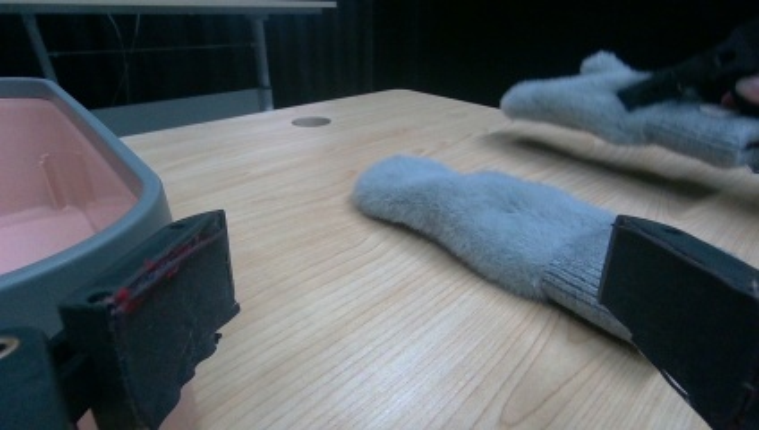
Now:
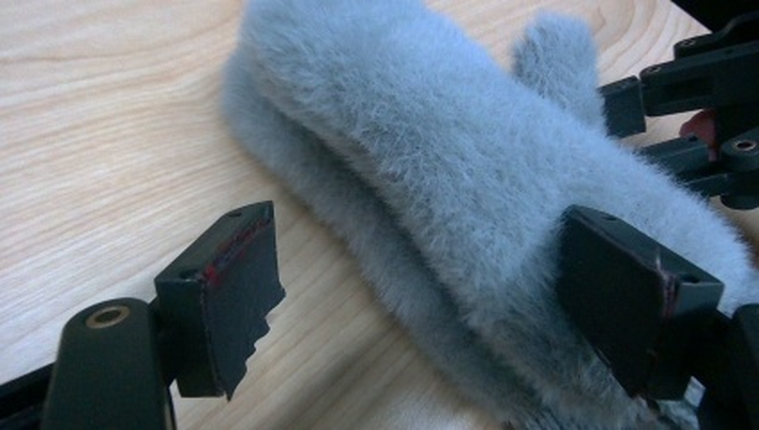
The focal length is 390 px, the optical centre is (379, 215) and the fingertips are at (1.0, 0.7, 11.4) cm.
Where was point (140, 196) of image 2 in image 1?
[322, 236]
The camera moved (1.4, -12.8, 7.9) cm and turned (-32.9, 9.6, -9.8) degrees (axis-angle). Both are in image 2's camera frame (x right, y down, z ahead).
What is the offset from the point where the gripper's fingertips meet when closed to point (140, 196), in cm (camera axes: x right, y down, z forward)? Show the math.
Match in image 1: (322, 236)
Lens distortion: small
With the camera's turn undone = (322, 236) rotated by (32.9, -9.6, 9.8) degrees = (255, -33)
Shift in y = -33 - 196 = -229 px
Pixels from centre = -33 - 215 = -248 px
Depth = (focal length * move down - pixels from centre * move ahead) / shift = (390 * (-12.8) - (-248) * 7.9) / (-229) = (-4992 - (-1959.2)) / (-229) = -3032.8 / (-229) = 13.2 cm
Right of the camera = (x - centre x) * depth / focal length = (140 - 379) * 13.2 / 390 = -8.1 cm
Down from the camera = (y - centre y) * depth / focal length = (196 - 215) * 13.2 / 390 = -0.6 cm
From the fingertips = (right, down, depth) - fingertips = (-8.1, -0.6, 13.2) - (1.0, 0.7, 11.4) = (-9.1, -1.3, 1.8) cm
Would the fingertips close on that exact spot? no
